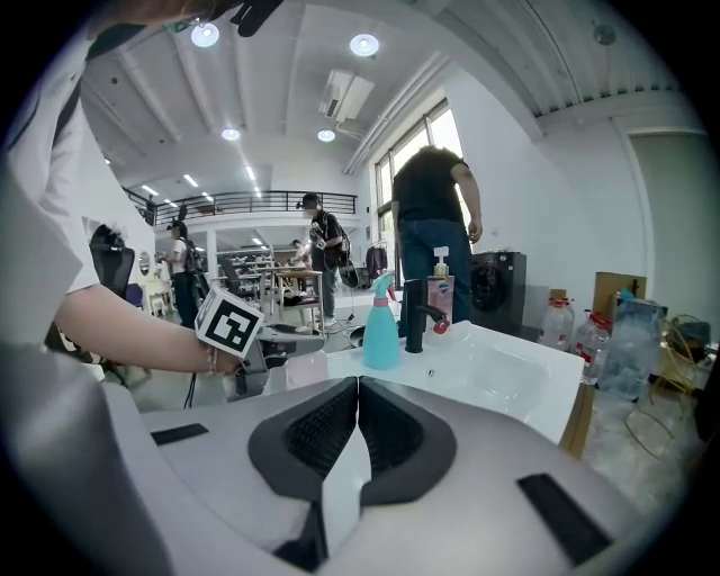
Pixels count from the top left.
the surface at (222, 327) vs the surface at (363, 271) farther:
The surface at (363, 271).
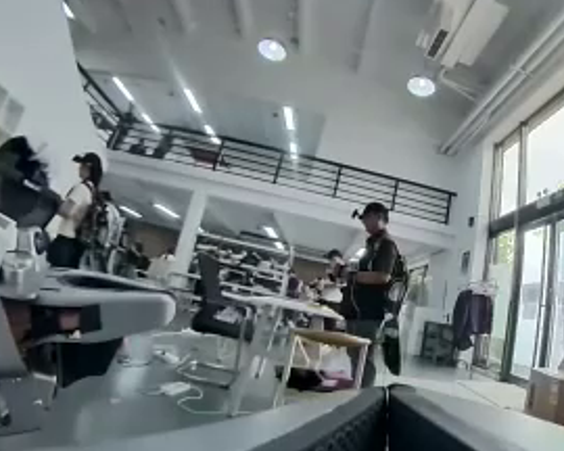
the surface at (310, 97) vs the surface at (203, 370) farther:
The surface at (310, 97).
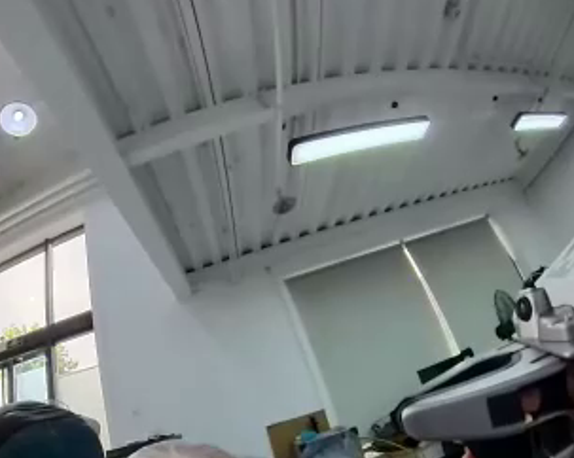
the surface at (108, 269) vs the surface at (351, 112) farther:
The surface at (108, 269).
